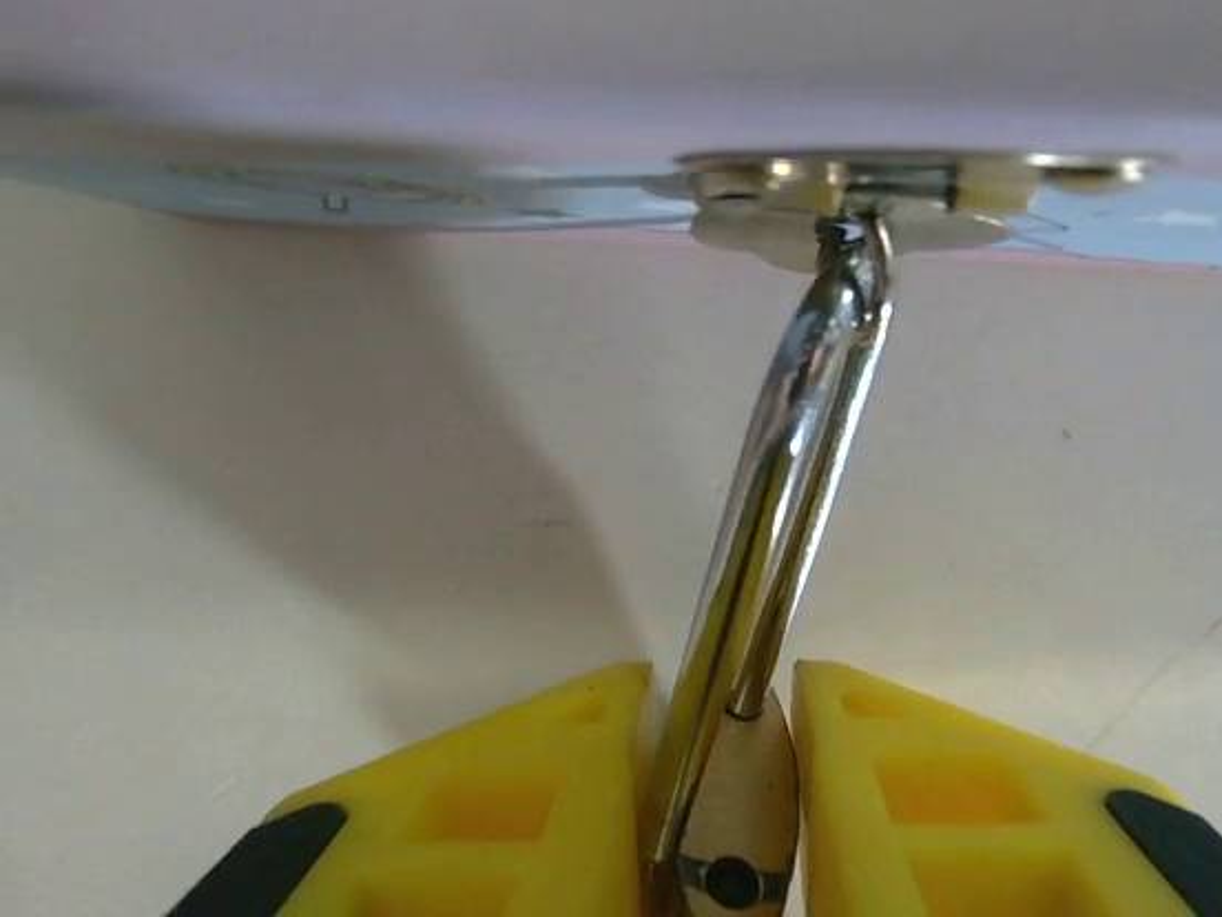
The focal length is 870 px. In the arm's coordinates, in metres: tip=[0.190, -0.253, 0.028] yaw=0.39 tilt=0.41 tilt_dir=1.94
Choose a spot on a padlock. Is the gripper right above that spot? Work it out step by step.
Padlock: at (742, 831)
Spot straight below the gripper: (724, 708)
Error right in the picture ≈ 0.001 m
Error up in the picture ≈ -0.005 m
Picture right, in the arm's axes = (cos(yaw), sin(yaw)) = (cos(0.39), sin(0.39)) = (0.925, 0.380)
Picture up, in the arm's axes = (-sin(yaw), cos(yaw)) = (-0.380, 0.925)
Move = error right * picture right + error up * picture up = 0.001 * (0.925, 0.380) + (-0.005) * (-0.380, 0.925) = (0.003, -0.004) m
Target = tip + move = (0.190, -0.253) + (0.003, -0.004) = (0.193, -0.257) m
Length of the move = sqrt(0.003^2 + (-0.004)^2) = 0.005 m
Lined up (within 0.02 m)? 0.005 < 0.02, so yes
